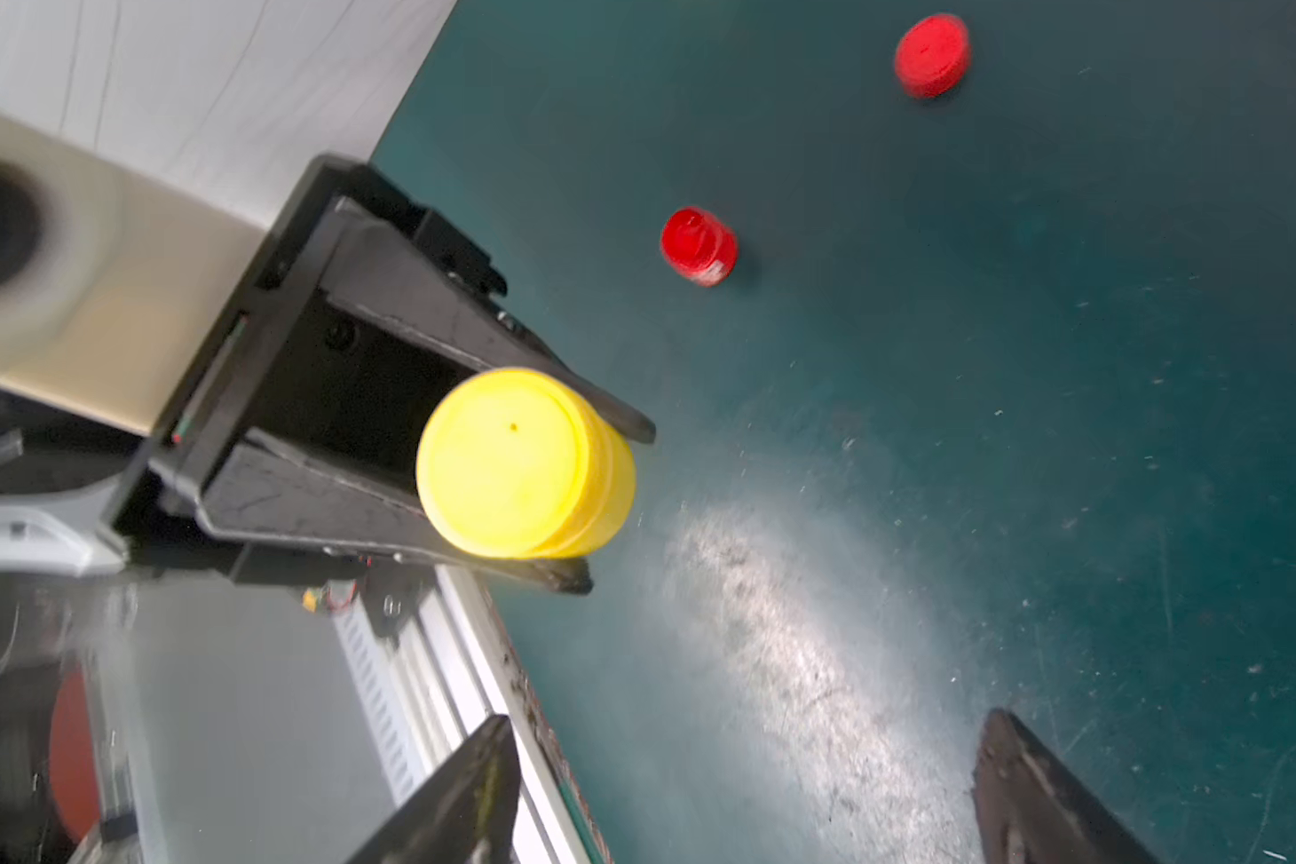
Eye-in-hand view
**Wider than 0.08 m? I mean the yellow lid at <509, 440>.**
No

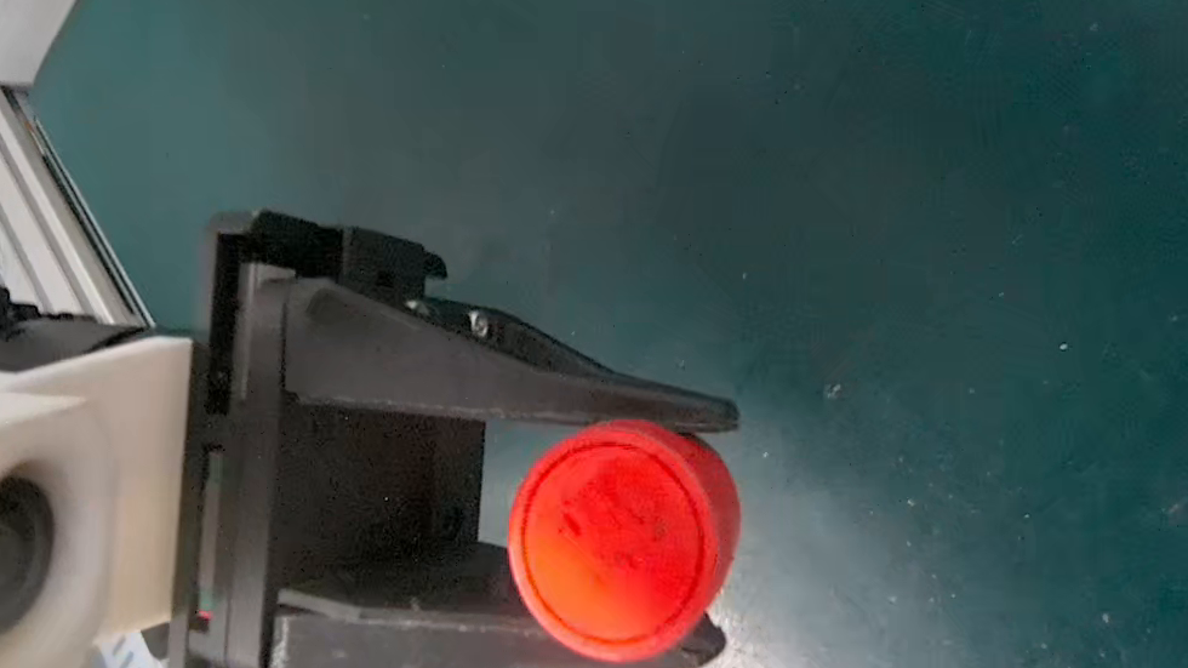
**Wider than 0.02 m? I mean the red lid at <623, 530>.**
Yes

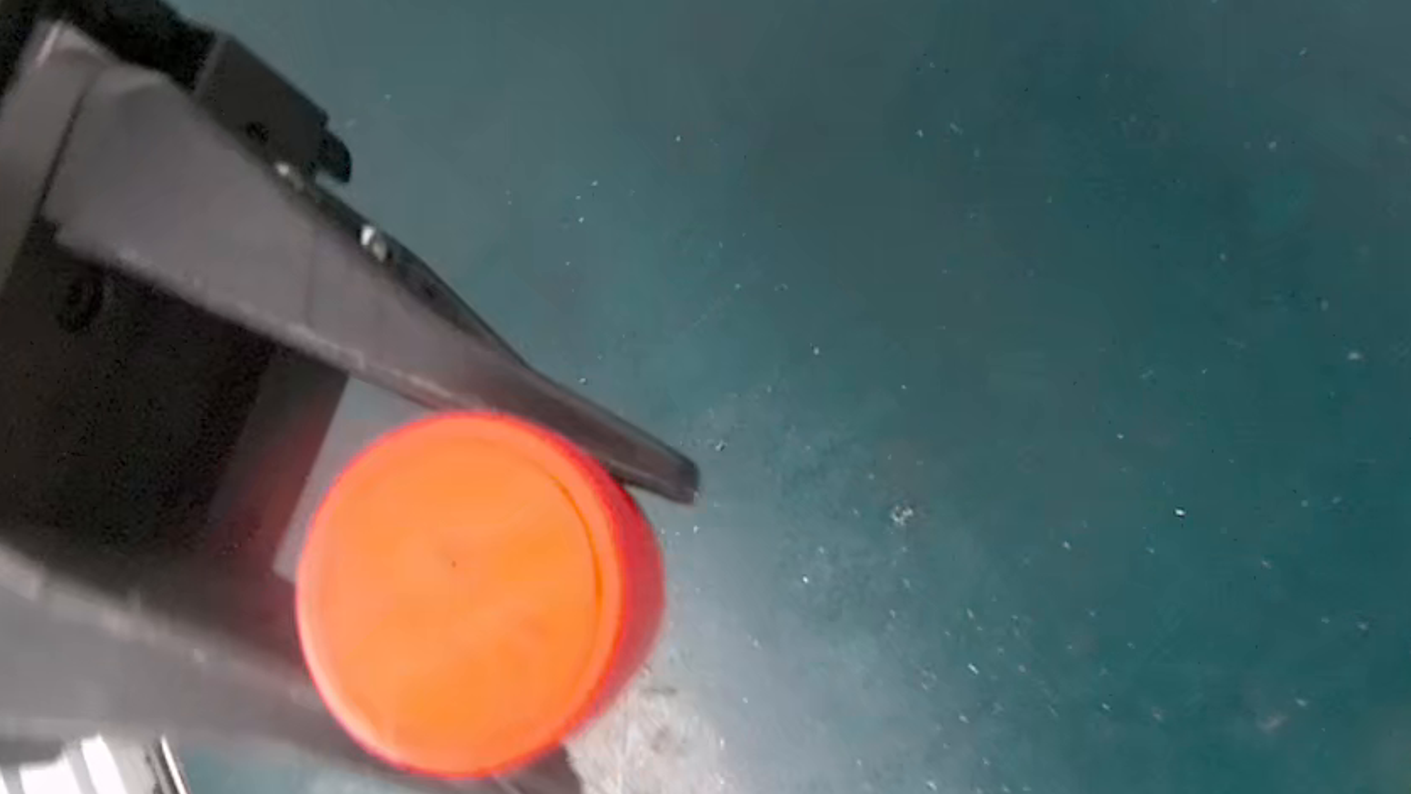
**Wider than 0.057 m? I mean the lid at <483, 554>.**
No

